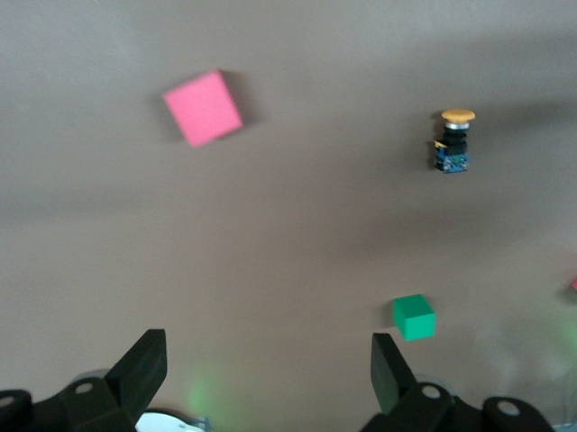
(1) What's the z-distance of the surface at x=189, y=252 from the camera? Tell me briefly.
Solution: Estimated at 19.7 in.
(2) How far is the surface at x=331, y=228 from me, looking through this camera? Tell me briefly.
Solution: Estimated at 20.3 in.
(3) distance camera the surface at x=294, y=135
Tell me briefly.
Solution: 17.7 in from the camera.
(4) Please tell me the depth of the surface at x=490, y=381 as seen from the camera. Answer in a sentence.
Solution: The camera is 28.6 in from the surface at x=490, y=381.
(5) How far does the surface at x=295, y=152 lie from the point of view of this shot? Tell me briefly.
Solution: Close to 18.1 in.
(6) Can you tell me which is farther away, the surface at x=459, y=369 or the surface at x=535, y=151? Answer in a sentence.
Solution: The surface at x=459, y=369 is deeper.
